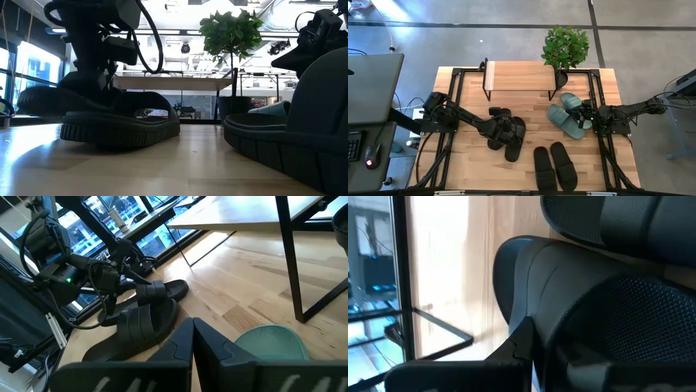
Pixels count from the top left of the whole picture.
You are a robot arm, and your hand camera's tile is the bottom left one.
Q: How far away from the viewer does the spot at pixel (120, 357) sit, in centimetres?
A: 36.2 cm
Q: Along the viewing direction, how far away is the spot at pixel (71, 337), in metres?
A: 0.650 m
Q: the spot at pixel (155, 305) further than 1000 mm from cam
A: no
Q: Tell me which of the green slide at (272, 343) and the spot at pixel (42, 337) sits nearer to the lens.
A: the green slide at (272, 343)
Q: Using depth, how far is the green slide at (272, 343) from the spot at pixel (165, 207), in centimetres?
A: 104.7 cm
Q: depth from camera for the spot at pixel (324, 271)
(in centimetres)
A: 28.0 cm
